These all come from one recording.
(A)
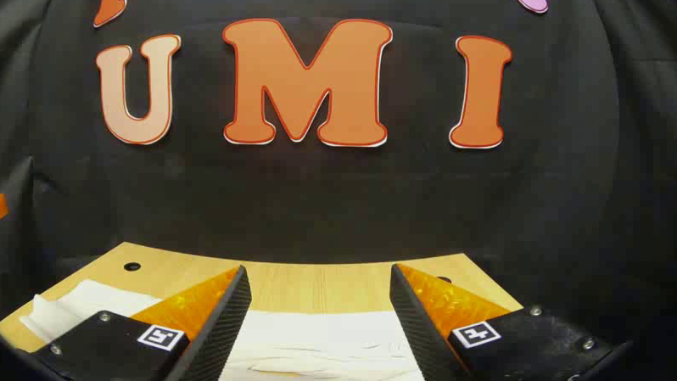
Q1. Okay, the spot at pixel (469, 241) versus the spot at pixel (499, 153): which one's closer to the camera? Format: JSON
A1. {"result": "spot at pixel (499, 153)"}

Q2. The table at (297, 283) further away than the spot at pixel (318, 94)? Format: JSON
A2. {"result": true}

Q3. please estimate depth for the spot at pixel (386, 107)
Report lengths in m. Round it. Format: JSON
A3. {"result_m": 0.58}

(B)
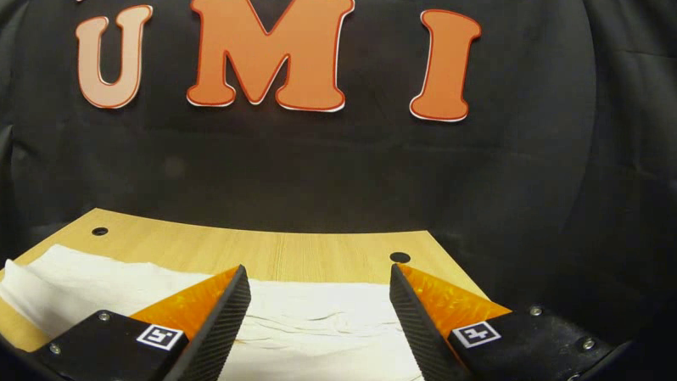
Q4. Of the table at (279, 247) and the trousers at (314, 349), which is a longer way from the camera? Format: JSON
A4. {"result": "table"}

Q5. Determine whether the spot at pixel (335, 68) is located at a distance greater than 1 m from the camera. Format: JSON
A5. {"result": false}

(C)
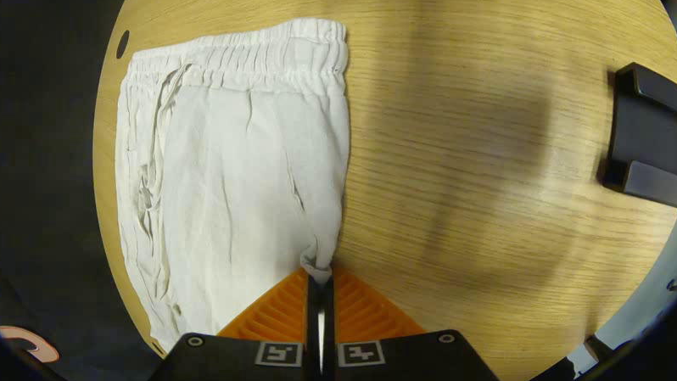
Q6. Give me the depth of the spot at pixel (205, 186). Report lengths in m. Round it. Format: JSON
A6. {"result_m": 0.18}

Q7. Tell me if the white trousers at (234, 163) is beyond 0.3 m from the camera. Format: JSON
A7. {"result": false}

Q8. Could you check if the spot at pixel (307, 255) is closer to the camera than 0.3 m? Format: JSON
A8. {"result": true}

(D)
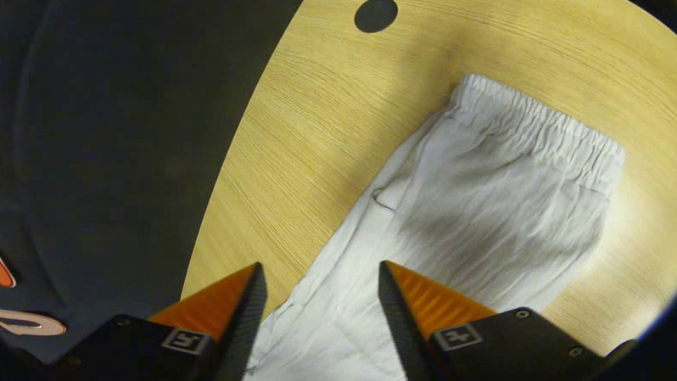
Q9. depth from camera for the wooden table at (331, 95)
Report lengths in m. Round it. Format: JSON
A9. {"result_m": 0.29}

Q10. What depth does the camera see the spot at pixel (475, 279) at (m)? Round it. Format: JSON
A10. {"result_m": 0.19}

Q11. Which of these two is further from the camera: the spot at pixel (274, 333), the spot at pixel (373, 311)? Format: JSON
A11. {"result": "spot at pixel (274, 333)"}

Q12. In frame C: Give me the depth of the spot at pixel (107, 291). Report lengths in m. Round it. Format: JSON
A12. {"result_m": 0.50}

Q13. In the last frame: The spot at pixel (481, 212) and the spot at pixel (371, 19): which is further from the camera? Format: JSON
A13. {"result": "spot at pixel (371, 19)"}

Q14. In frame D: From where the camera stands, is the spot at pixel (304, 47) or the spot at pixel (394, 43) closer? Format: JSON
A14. {"result": "spot at pixel (394, 43)"}

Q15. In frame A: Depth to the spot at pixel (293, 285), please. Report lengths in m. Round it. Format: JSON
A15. {"result_m": 0.66}

